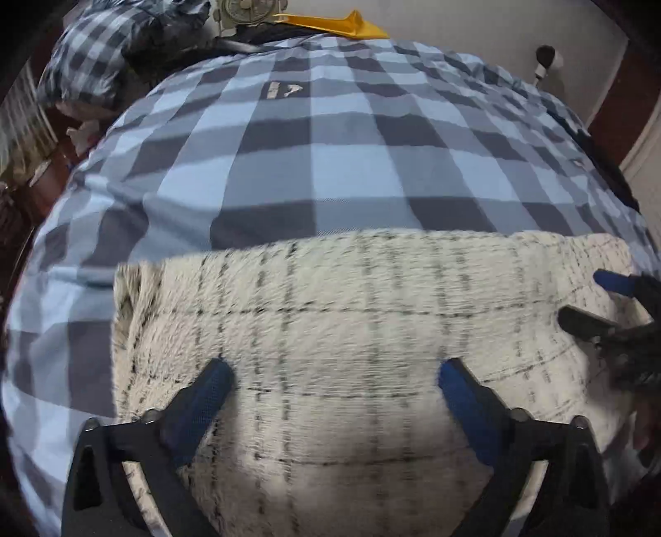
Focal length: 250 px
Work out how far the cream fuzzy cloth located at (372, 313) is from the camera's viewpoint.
11.7 centimetres
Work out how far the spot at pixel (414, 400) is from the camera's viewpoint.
10.6 centimetres
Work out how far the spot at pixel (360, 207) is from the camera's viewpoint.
17.5 centimetres
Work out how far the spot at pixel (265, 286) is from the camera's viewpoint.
12.3 centimetres
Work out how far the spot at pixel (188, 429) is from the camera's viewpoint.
6.5 centimetres
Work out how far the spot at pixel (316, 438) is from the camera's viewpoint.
10.0 centimetres
